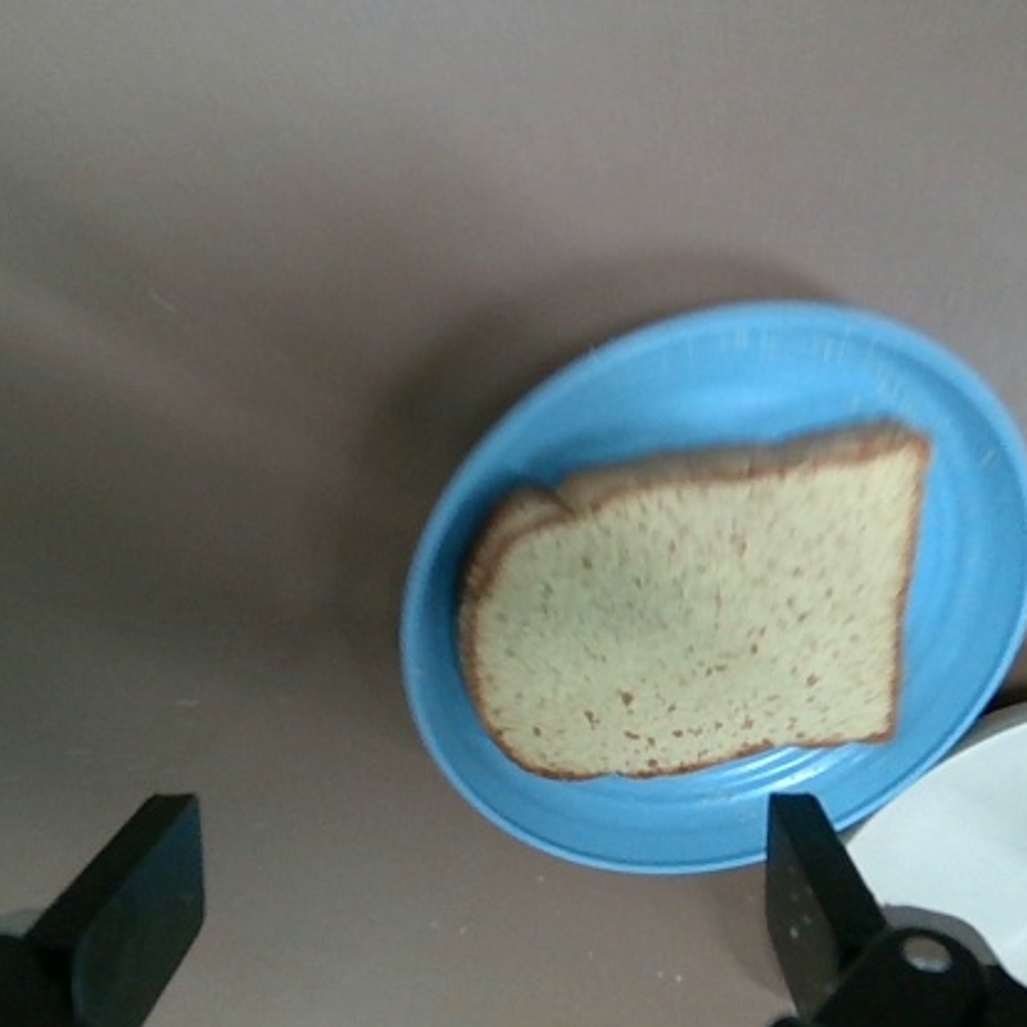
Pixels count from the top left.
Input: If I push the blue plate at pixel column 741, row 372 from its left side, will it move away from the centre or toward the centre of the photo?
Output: away from the centre
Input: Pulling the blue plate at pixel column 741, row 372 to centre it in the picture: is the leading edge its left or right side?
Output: left
